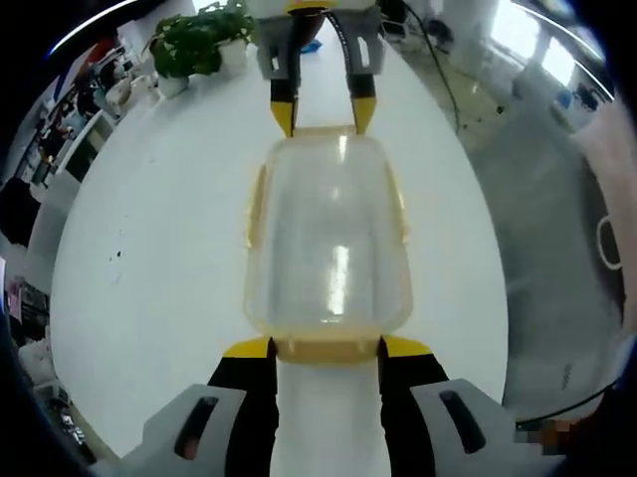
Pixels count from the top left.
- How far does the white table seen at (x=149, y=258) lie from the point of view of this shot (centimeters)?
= 22.6
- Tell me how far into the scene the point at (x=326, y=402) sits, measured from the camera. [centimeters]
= 16.1
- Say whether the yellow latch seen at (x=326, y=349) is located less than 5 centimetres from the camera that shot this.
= No.
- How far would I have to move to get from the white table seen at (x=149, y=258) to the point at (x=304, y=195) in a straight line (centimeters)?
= 24.2
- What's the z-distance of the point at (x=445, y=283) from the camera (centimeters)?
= 20.3
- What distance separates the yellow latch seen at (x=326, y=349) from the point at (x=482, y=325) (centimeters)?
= 20.0
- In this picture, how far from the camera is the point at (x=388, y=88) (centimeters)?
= 35.7
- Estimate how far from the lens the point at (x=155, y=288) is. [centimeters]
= 21.0
